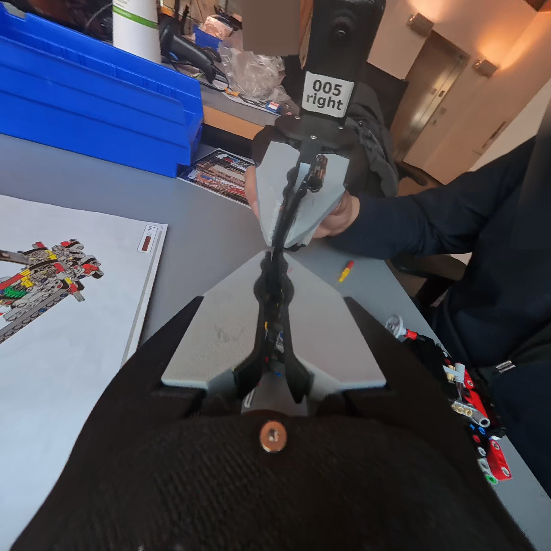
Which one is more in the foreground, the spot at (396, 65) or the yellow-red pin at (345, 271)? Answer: The yellow-red pin at (345, 271).
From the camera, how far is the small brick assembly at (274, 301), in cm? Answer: 16.0 centimetres.
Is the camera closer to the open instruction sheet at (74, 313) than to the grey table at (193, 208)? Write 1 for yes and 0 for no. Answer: 1
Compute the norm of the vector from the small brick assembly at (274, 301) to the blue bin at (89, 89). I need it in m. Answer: 0.321 metres.
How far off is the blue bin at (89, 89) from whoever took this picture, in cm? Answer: 25.8 centimetres.
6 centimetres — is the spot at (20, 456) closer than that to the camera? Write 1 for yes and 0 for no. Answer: 0
